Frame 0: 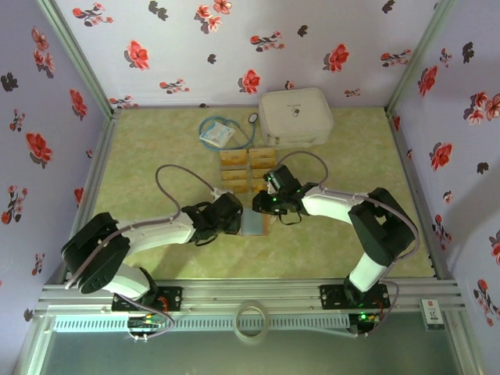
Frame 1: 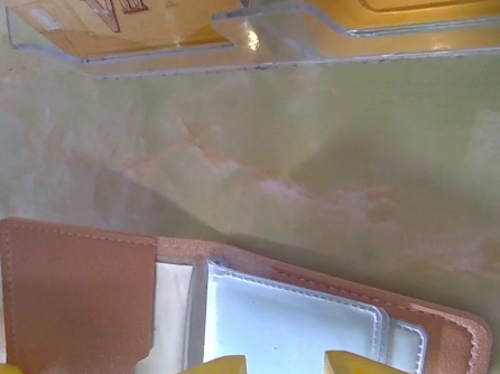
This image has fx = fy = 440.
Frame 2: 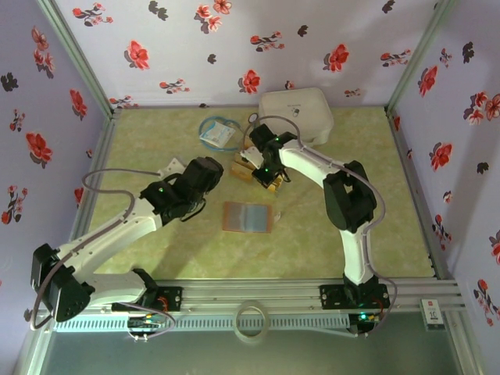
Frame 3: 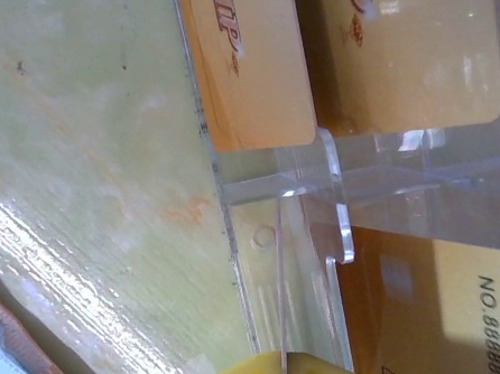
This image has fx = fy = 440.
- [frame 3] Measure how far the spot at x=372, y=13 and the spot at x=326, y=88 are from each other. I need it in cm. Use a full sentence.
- In the real scene, the spot at x=372, y=13 and the spot at x=326, y=88 are separated by 1.9 cm, point to point.
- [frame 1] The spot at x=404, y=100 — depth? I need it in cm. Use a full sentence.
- The spot at x=404, y=100 has a depth from the camera of 10.5 cm.
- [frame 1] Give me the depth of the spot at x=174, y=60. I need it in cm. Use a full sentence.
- By my estimate, the spot at x=174, y=60 is 14.4 cm from the camera.
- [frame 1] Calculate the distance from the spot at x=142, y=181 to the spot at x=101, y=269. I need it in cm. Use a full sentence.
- Measured point to point, the spot at x=142, y=181 and the spot at x=101, y=269 are 3.6 cm apart.
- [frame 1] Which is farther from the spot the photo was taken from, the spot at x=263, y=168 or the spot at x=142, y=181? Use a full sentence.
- Checking the spot at x=263, y=168 against the spot at x=142, y=181, the farther from the camera turns out to be the spot at x=142, y=181.
